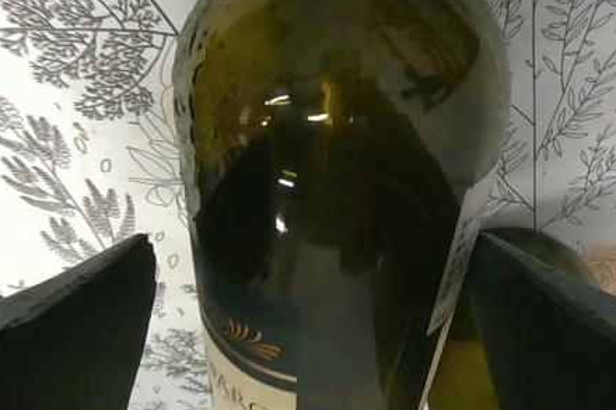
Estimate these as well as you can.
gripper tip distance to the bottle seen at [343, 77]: 73 mm.
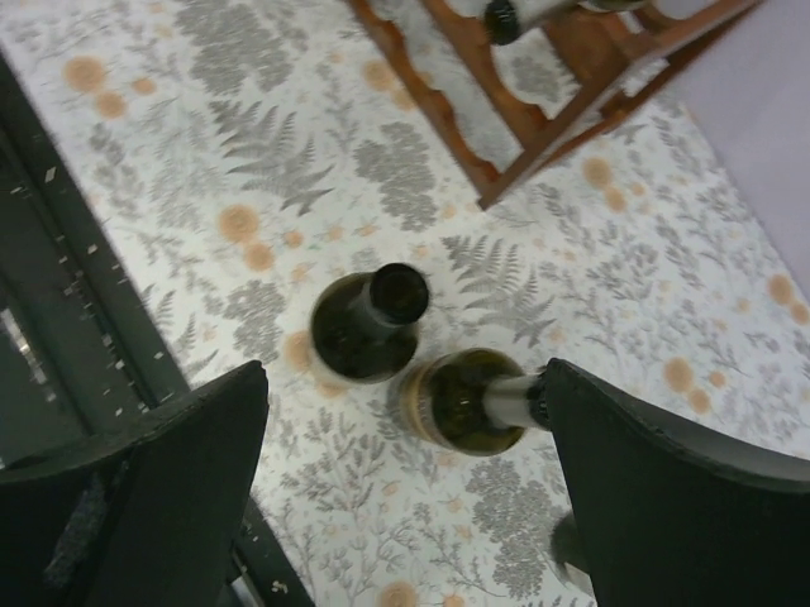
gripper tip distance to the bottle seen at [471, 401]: 177 mm.
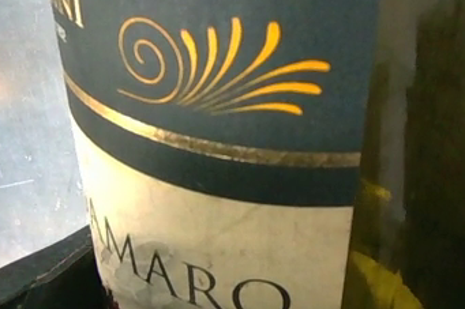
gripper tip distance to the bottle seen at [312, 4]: 100 mm.
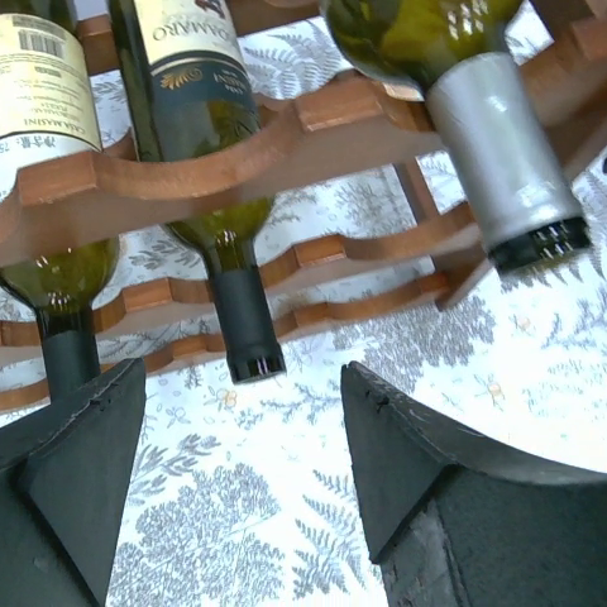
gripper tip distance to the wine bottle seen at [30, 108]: 208 mm.
